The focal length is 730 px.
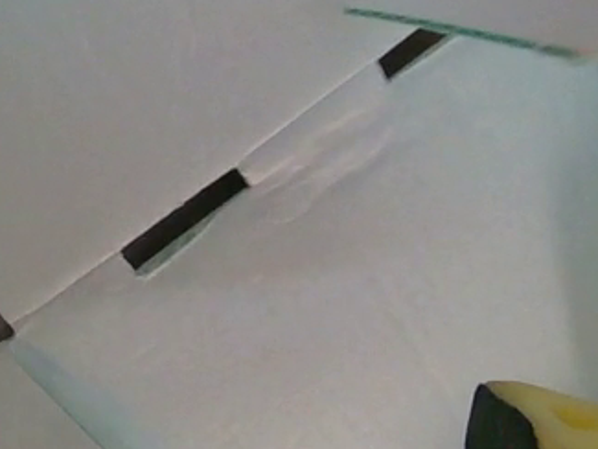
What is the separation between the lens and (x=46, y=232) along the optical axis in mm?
95

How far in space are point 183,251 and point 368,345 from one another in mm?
43

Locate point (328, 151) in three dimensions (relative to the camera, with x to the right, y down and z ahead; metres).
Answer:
(0.005, -0.012, 0.119)

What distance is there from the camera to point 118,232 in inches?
4.01

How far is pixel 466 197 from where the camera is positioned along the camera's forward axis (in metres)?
0.139

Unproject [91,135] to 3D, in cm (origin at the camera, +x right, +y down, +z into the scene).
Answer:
(-2.8, -1.2, 9.5)

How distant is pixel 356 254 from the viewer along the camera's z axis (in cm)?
12.8

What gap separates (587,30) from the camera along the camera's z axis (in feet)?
0.293

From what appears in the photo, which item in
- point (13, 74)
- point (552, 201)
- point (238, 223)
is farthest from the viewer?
point (552, 201)

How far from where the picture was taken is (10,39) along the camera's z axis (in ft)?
0.278

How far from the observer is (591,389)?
0.175 metres

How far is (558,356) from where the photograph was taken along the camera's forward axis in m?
0.167

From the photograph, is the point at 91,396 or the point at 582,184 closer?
the point at 91,396

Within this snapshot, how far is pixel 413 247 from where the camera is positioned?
0.442ft

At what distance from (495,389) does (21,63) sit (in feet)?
0.234

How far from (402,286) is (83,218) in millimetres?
62

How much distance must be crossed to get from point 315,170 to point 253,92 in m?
0.017

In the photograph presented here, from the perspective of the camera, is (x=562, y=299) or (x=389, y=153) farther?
(x=562, y=299)

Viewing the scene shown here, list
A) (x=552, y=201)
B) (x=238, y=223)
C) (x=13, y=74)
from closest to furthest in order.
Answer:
(x=13, y=74), (x=238, y=223), (x=552, y=201)

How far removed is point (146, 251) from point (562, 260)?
92 mm

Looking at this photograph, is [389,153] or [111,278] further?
[389,153]

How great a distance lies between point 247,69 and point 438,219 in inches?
1.94

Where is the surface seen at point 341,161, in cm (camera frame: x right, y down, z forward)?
(0.7, -1.0, 12.1)
